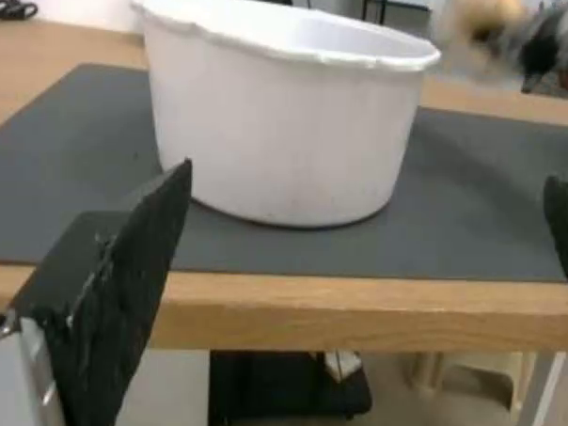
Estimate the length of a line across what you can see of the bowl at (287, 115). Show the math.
Actual span ≈ 18.3 cm
Edges: (150, 93), (408, 136)
Span in the image = √((408 − 150)² + (136 − 93)²) = 262 px
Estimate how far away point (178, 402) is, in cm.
104.7
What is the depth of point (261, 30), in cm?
46.1
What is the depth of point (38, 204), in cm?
29.2
